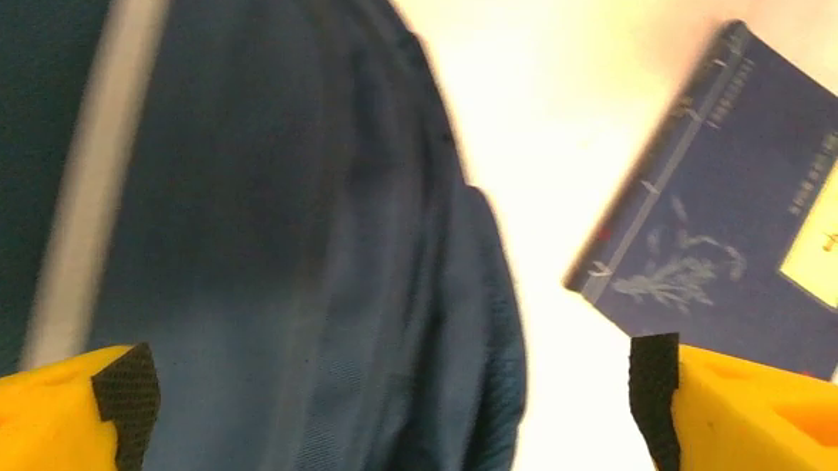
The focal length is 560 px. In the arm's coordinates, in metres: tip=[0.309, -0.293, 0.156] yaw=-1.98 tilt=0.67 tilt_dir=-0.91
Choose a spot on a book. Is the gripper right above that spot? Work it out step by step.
Book: pixel (739, 224)
Spot straight below the gripper: (310, 323)
Gap right in the image ~ 0.234 m
Gap up in the image ~ 0.028 m
Image right, in the arm's axes = (cos(yaw), sin(yaw)) = (cos(-1.98), sin(-1.98)) = (-0.398, -0.917)
Image up, in the arm's axes = (-sin(yaw), cos(yaw)) = (0.917, -0.398)
Move = gap right * image right + gap up * image up = 0.234 * (-0.398, -0.917) + 0.028 * (0.917, -0.398) = (-0.067, -0.226) m
New position = tip + move = (0.309, -0.293) + (-0.067, -0.226) = (0.242, -0.519) m
Length of the move = sqrt((-0.067)**2 + (-0.226)**2) = 0.236 m
Lined up (within 0.02 m)? 0.236 >= 0.02, so no
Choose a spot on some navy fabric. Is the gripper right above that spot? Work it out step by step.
Navy fabric: pixel (255, 252)
Spot straight below the gripper: (310, 323)
Gap right in the image ~ -0.015 m
Gap up in the image ~ 0.020 m
Image right, in the arm's axes = (cos(yaw), sin(yaw)) = (cos(-1.98), sin(-1.98)) = (-0.398, -0.917)
Image up, in the arm's axes = (-sin(yaw), cos(yaw)) = (0.917, -0.398)
Move = gap right * image right + gap up * image up = -0.015 * (-0.398, -0.917) + 0.020 * (0.917, -0.398) = (0.024, 0.006) m
New position = tip + move = (0.309, -0.293) + (0.024, 0.006) = (0.333, -0.287) m
Length of the move = sqrt(0.024**2 + 0.006**2) = 0.025 m
Lined up (within 0.02 m)? 0.025 >= 0.02, so no
